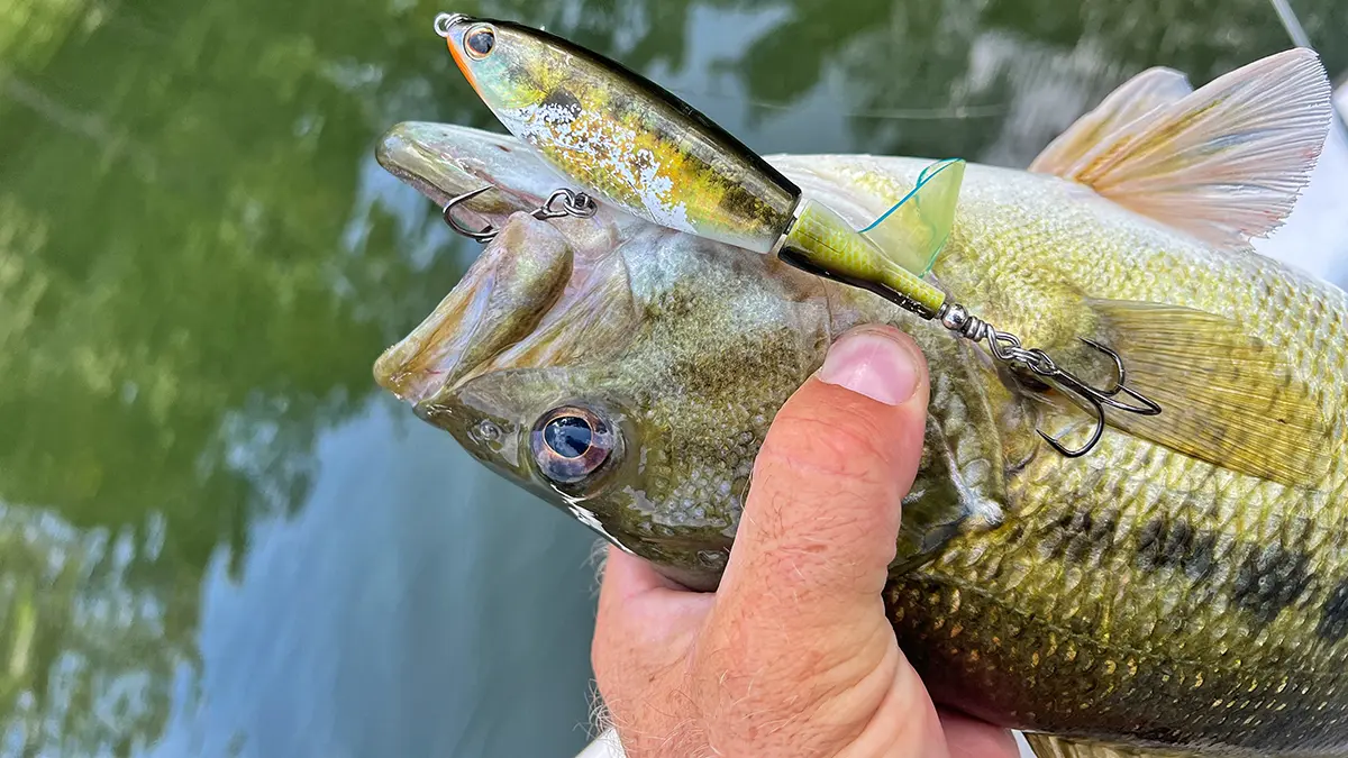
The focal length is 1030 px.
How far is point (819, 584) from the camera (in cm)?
19.5
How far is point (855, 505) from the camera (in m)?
0.192
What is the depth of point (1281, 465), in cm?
21.9
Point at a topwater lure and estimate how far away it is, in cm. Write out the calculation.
Pixel: (727, 186)
Endpoints: (436, 30), (1158, 408)
Size in the image = sqrt((1158 - 436)^2 + (408 - 30)^2) = 815 px
Real size ≈ 14.2 cm
Distance = focal length * real size / size in the image = 1030 * 14.2 / 815 = 17.9 cm
